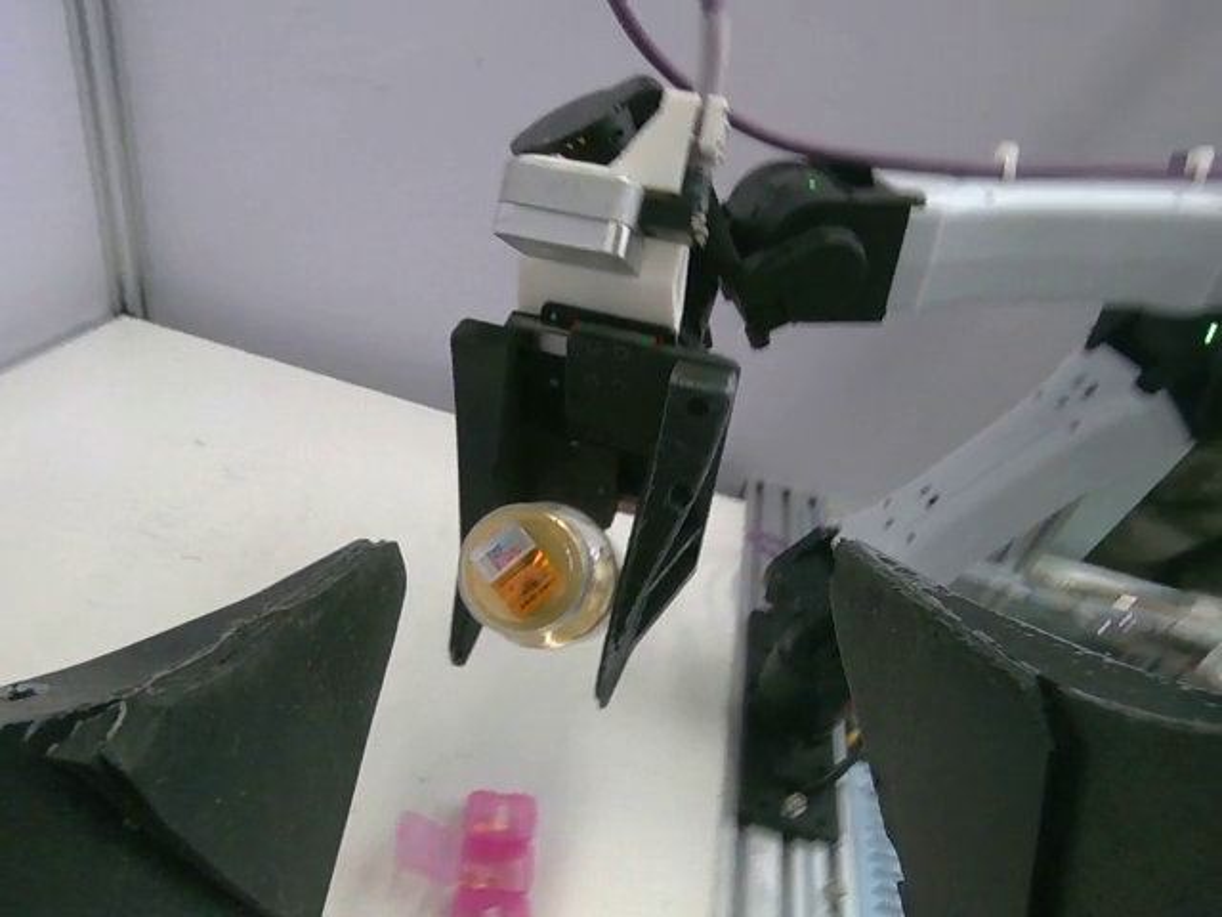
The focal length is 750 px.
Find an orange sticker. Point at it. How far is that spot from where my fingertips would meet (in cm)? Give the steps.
Where the fingertips would meet: pixel (612, 557), depth ≈ 14.9 cm
Orange sticker: pixel (527, 583), depth ≈ 22.3 cm
Forward = object depth − fingertip depth = 22.3 − 14.9 = 7.4 cm
Right of the fingertips ≈ -2.5 cm
Down from the fingertips ≈ 1.7 cm
Straight-line distance = √(forward² + right² + down²) = √(7.4² + (-2.5)² + 1.7²) = 8.0 cm
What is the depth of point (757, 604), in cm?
64.7
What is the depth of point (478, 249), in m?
0.738
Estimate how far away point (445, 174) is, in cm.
70.7
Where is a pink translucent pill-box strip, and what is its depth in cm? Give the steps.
Position in the image: (482, 858)
Edge pixels: (396, 853), (533, 853)
Size in pixels = 533 − 396 = 137 px
Physical size ≈ 7.4 cm
Distance = focal length × physical size ÷ size in pixels = 750 × 7.4 ÷ 137 = 40.5 cm
